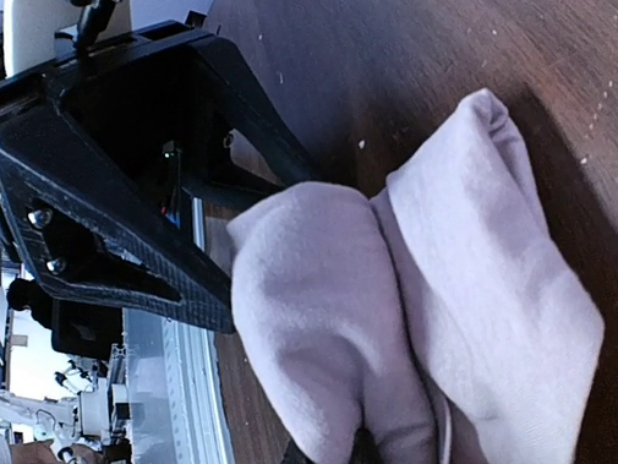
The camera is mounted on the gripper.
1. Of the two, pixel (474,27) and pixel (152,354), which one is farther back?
Pixel (152,354).
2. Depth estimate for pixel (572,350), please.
6 cm.
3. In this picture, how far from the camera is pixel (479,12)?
9 cm.
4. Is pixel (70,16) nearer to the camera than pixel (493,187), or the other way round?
Pixel (493,187).
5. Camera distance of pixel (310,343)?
9 cm.
